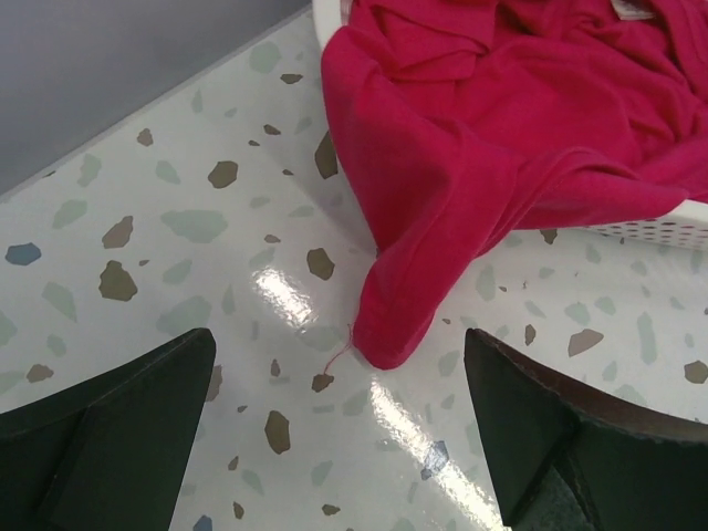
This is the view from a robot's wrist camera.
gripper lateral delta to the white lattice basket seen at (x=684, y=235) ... right: 192 mm
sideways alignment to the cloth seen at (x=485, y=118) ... right: 88 mm
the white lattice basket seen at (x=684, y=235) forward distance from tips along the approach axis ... 93 mm
